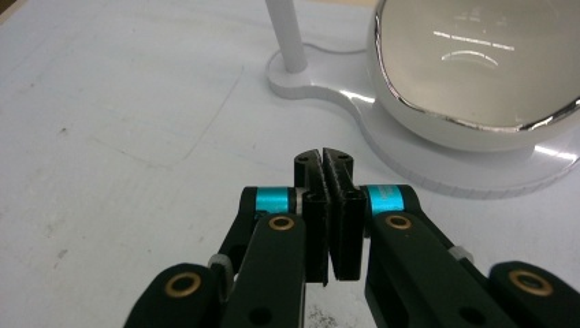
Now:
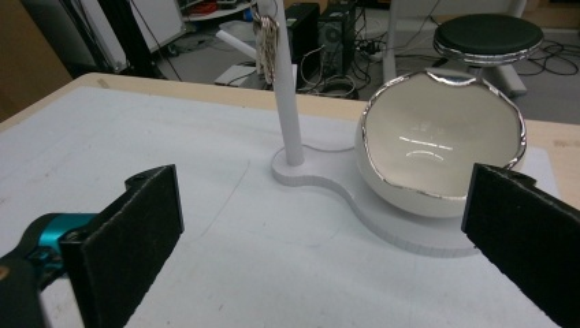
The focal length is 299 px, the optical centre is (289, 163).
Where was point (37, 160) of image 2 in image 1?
[22, 68]
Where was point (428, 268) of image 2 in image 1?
[447, 210]
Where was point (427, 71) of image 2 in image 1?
out of view
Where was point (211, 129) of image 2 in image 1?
[201, 25]
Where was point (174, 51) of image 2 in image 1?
out of view
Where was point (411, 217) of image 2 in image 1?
[434, 146]
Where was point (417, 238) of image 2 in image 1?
[439, 174]
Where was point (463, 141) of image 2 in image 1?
[534, 36]
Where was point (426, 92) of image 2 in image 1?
out of view
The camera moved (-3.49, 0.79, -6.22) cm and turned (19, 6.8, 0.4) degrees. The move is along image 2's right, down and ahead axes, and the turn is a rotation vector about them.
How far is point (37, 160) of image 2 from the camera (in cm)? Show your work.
Same point in image 1: (22, 68)
Lens distortion: small
Without the rotation = (22, 68) rotated by (-19, -6.8, -0.4) degrees = (-33, 167)
Parallax in x = -33 − 37 = -70 px
Pixels from centre = -33 − 289 = -322 px
Depth = (focal length × move right − pixels from centre × move ahead) ÷ parallax = (299 × (-3.49) − (-322) × (-6.22)) ÷ (-70) = (-1043.51 − 2002.84) ÷ (-70) = -3046.35 ÷ (-70) = 43.5 cm
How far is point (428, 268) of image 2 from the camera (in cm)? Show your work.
Same point in image 1: (447, 210)
Lens distortion: small
Without the rotation = (447, 210) rotated by (-19, -6.8, -0.4) degrees = (419, 314)
Parallax in y = 314 − 268 = 46 px
Pixels from centre = 314 − 163 = 151 px
Depth = (focal length × move down − pixels from centre × move ahead) ÷ parallax = (299 × 0.79 − 151 × (-6.22)) ÷ 46 = (236.21 − (-939.22)) ÷ 46 = 1175.43 ÷ 46 = 25.6 cm
